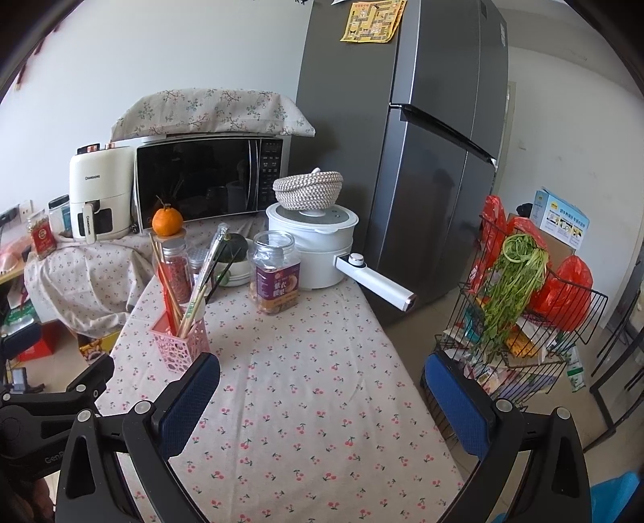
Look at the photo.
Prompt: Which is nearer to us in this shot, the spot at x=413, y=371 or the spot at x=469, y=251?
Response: The spot at x=413, y=371

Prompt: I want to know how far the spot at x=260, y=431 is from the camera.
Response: 312 millimetres

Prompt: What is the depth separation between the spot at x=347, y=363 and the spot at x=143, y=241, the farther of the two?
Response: 147 millimetres

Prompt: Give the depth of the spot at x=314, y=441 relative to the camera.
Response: 308 millimetres

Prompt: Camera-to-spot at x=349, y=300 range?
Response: 625 millimetres

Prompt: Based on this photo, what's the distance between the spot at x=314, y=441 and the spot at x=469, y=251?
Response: 1274 millimetres

